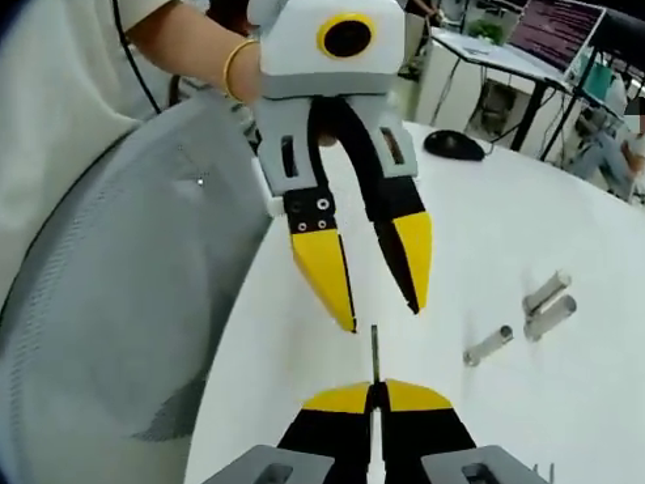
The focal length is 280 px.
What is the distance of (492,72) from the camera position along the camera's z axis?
4.262 ft

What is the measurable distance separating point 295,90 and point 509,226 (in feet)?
1.057

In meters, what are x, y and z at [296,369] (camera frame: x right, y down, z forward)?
(-0.024, 0.103, 0.209)

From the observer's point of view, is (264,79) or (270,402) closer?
(264,79)

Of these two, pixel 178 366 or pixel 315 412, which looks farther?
pixel 178 366

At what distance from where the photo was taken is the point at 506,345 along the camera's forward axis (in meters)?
0.209

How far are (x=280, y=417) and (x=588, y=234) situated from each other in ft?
1.679

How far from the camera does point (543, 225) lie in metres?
0.312

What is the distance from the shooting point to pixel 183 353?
0.238 metres

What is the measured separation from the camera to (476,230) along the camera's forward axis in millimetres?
303

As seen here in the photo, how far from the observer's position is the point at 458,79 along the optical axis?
4.825 feet

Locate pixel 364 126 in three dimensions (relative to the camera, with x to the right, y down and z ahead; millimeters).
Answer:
(21, -65, 144)

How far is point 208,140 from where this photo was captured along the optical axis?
253mm

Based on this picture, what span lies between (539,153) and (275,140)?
85.60 inches

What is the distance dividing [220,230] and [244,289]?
0.068m

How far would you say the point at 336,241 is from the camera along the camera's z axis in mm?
120

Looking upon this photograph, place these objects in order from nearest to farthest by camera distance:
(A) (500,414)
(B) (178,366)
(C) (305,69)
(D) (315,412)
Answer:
(D) (315,412) → (C) (305,69) → (A) (500,414) → (B) (178,366)
